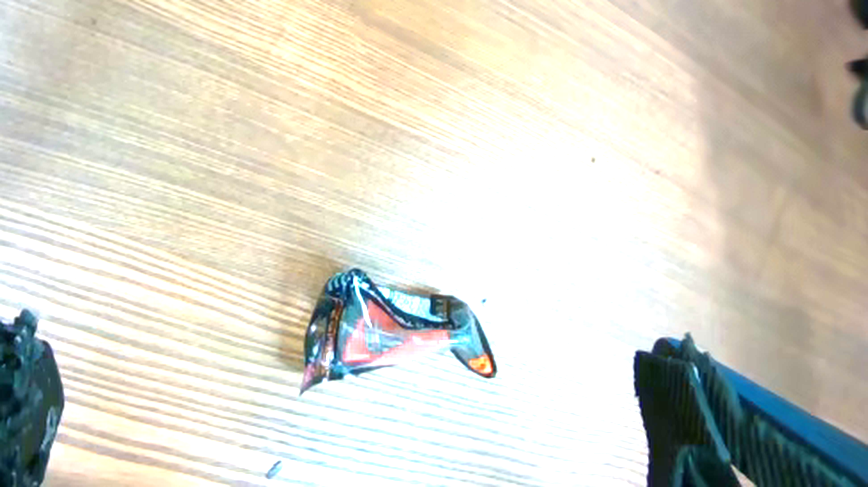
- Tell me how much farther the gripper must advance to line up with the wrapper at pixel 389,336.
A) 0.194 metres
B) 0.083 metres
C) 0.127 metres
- A
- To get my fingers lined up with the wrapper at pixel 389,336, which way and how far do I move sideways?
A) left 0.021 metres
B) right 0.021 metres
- B
